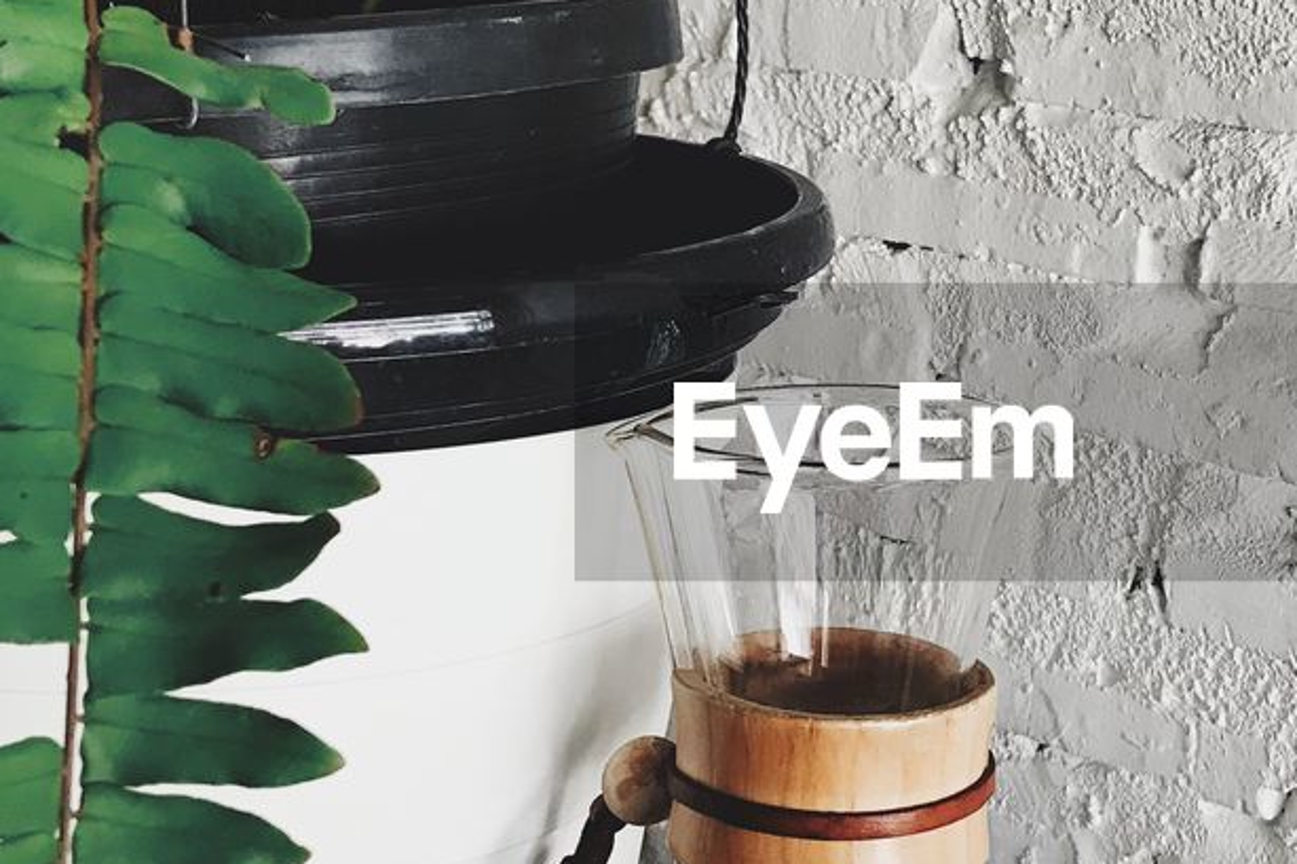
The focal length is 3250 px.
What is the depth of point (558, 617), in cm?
72.5
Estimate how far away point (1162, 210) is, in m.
0.853
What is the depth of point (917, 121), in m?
0.899
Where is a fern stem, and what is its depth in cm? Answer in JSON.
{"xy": [83, 634], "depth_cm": 57.8}
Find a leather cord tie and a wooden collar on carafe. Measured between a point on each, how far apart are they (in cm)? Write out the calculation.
Leather cord tie: pixel (666, 789), depth ~ 72.1 cm
Wooden collar on carafe: pixel (833, 776), depth ~ 69.5 cm
Offset in the image plane ~ 3.8 cm
Depth offset = 72.1 - 69.5 = 2.6 cm
Straight-line distance = sqrt(offset in the image plane**2 + depth offset**2) = sqrt(3.8**2 + 2.6**2) = 4.6 cm
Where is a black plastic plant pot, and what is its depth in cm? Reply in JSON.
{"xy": [440, 100], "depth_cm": 67.5}
